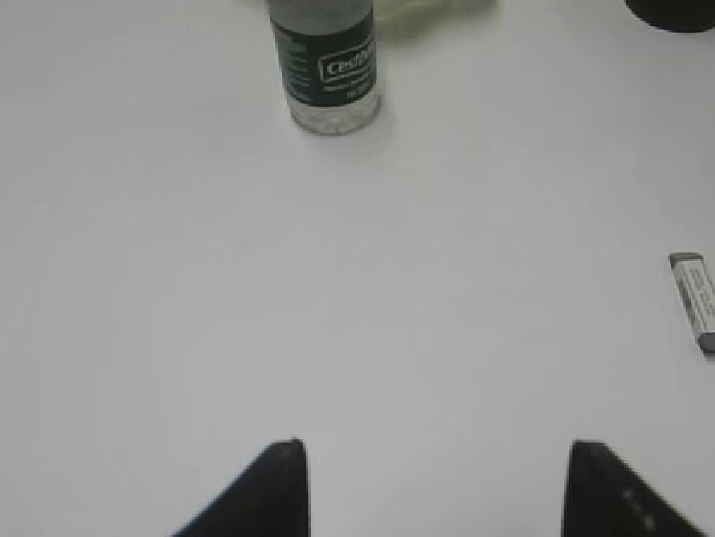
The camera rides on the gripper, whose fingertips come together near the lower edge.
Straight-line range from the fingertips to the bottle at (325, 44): 34.0 centimetres.
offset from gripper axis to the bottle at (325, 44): Left by 5.6 centimetres and up by 5.8 centimetres.
